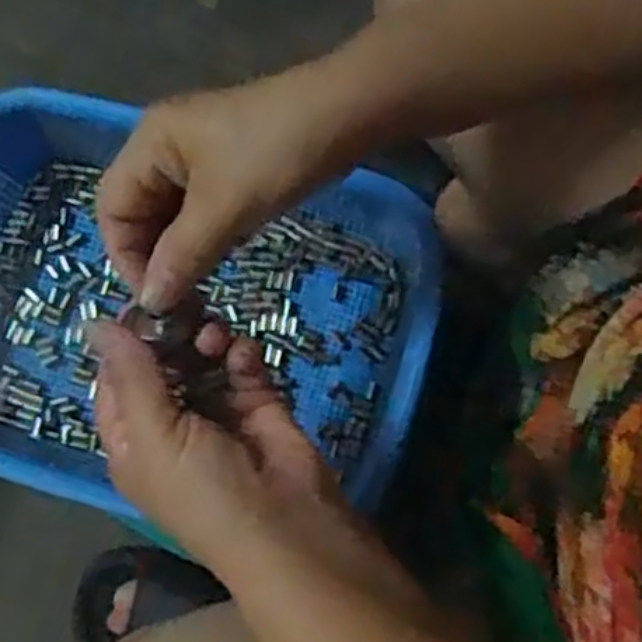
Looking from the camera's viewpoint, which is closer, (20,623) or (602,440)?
(602,440)

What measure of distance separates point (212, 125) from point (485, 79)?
11.6 cm

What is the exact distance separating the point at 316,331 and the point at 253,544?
0.714ft

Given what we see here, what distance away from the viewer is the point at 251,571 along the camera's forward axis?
362mm

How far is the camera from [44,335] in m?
0.572

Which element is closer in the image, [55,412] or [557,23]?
[557,23]

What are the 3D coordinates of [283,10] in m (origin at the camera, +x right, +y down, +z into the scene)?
(-0.040, -0.332, 0.987)

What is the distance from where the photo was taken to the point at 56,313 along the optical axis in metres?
0.574

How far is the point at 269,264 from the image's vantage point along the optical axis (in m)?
0.572

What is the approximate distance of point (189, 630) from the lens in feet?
1.433

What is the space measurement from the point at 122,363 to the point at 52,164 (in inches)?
9.57

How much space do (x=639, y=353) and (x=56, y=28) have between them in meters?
0.748

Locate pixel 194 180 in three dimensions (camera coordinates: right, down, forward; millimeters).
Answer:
(-51, -57, 376)

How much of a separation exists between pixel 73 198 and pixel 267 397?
0.752 ft

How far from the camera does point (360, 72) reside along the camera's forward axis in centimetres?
36.4

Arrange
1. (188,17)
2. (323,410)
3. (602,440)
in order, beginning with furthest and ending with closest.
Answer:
1. (188,17)
2. (323,410)
3. (602,440)

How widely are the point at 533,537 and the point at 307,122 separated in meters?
0.242

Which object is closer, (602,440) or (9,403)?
(602,440)

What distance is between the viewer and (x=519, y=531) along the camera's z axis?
48.4cm

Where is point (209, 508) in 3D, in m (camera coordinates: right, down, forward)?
(-0.043, 0.071, 0.367)

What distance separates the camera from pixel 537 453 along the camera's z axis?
521 millimetres

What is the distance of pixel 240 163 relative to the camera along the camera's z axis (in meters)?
0.374

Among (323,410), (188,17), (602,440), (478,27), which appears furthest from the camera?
(188,17)
